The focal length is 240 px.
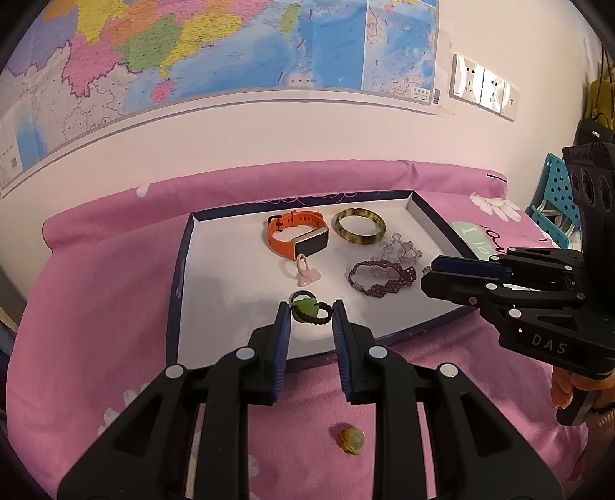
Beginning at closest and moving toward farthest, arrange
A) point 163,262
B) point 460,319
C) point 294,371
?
point 294,371 < point 460,319 < point 163,262

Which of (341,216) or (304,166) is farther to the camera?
(304,166)

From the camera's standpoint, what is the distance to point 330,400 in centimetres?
14.2

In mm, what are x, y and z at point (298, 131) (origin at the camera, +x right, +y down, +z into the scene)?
(-16, -166, 308)

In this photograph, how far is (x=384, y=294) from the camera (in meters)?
0.213

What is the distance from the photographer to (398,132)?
33.9cm

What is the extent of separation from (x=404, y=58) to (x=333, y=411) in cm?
43.9

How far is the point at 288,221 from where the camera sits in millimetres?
274

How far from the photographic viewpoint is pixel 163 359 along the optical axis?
0.496 feet

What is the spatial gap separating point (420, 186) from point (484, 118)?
237mm

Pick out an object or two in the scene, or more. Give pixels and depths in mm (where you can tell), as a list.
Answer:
- green ring (306, 310)
- tray (231, 277): 220 mm

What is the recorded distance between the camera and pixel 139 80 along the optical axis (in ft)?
0.625

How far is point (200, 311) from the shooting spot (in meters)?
0.188

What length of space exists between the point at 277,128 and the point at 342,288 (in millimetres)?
232

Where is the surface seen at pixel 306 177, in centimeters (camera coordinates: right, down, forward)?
(-0.5, -10.2, 33.5)

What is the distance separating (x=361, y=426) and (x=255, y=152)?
34.0cm

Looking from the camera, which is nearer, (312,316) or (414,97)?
(312,316)

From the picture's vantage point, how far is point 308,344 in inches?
6.90
